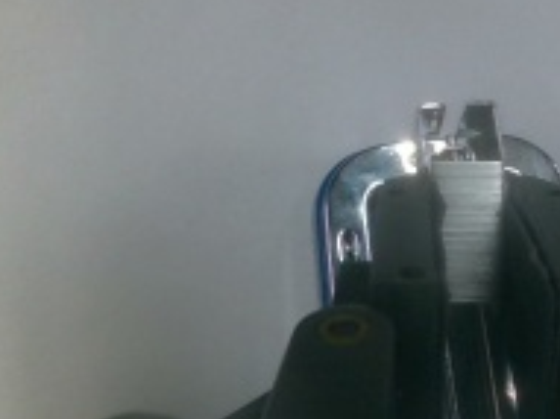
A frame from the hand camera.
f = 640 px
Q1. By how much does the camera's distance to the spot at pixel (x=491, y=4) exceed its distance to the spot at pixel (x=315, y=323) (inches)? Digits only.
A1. 3.6

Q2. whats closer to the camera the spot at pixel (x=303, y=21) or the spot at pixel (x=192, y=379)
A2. spot at pixel (x=192, y=379)

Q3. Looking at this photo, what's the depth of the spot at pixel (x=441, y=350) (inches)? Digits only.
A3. 3.0

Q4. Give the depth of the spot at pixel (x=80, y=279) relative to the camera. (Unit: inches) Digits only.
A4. 6.1

